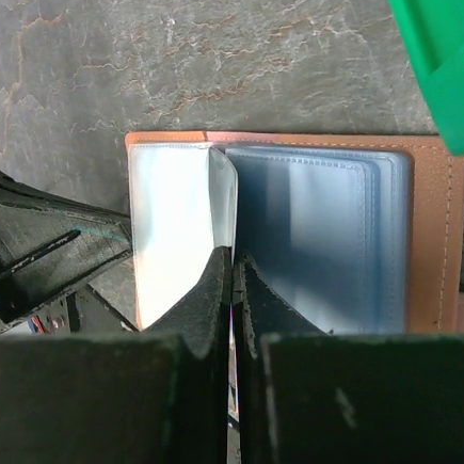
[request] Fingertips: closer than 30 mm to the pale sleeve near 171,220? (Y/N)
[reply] N.
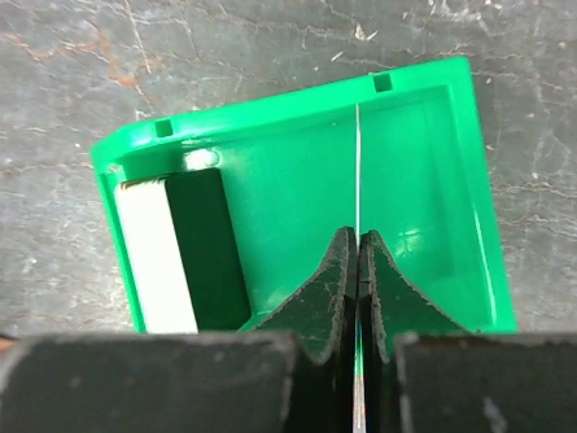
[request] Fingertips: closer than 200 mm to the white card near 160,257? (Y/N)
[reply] Y.
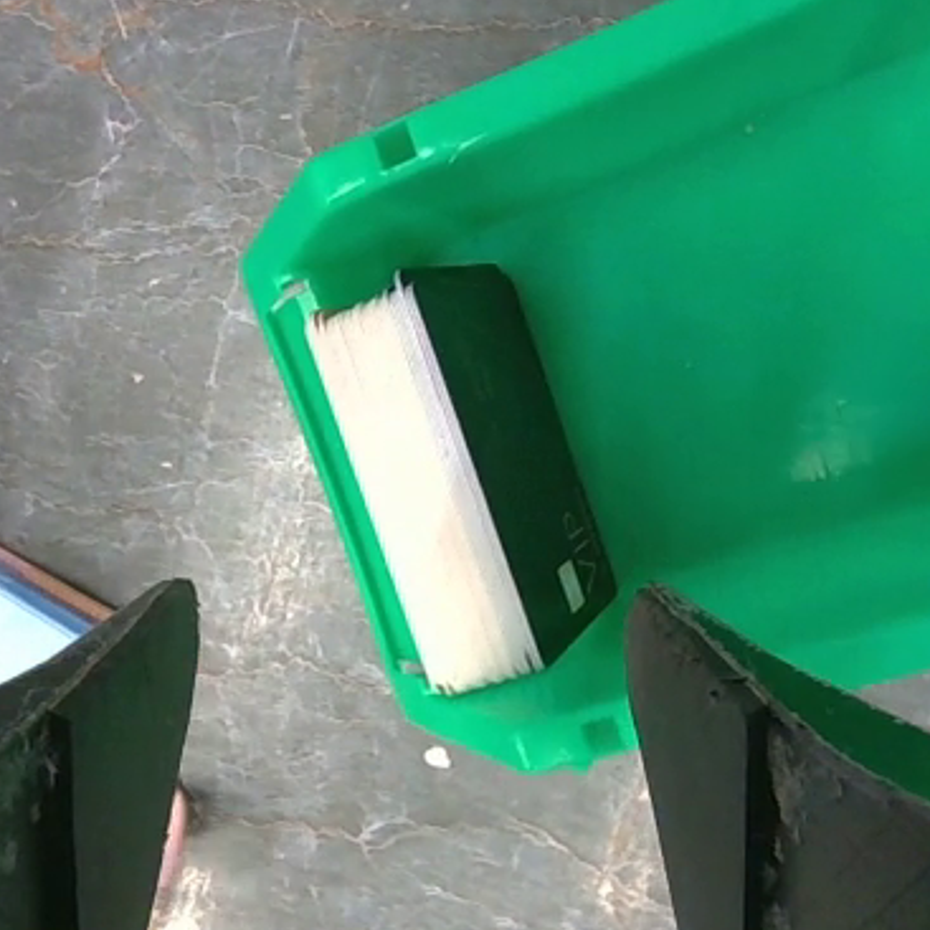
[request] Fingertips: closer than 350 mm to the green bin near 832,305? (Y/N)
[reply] Y.
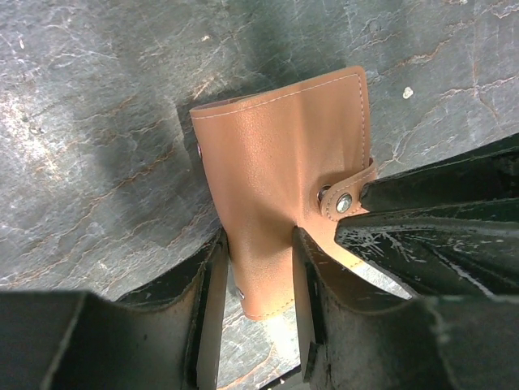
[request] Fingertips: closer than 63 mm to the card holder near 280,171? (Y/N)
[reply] Y.
